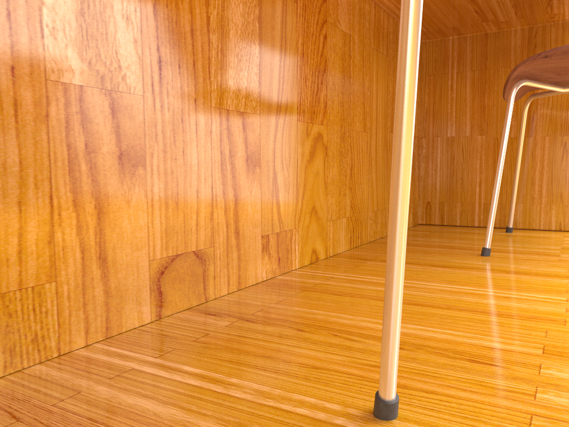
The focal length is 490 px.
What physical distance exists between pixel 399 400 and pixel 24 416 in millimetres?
276

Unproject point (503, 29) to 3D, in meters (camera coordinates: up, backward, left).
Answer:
(0.51, -1.37, -0.61)

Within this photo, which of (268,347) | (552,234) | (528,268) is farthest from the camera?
(552,234)

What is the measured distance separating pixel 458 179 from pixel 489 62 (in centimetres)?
34

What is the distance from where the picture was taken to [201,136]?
2.08ft

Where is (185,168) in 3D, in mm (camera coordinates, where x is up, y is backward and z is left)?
(55, -609, 123)

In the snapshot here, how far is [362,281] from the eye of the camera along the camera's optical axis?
0.77 metres

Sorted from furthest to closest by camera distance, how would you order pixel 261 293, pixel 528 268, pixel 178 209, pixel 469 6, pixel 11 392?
pixel 469 6 → pixel 528 268 → pixel 261 293 → pixel 178 209 → pixel 11 392

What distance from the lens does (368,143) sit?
1.14 metres

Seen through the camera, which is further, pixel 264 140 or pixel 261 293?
pixel 264 140

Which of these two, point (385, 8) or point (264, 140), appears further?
point (385, 8)

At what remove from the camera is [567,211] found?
4.36ft

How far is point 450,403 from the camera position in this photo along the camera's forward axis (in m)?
0.37

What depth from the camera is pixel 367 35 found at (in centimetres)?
111

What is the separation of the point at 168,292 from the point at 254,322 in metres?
0.11

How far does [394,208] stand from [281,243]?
1.71ft

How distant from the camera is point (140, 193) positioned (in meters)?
0.55

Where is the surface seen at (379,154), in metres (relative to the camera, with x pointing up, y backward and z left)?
(0.14, -1.21, -0.23)

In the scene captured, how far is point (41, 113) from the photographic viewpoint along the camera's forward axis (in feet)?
1.45

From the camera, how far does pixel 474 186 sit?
144cm

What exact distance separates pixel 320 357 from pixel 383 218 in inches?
32.7

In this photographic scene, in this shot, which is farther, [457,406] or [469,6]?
[469,6]

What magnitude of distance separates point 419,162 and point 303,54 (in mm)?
775
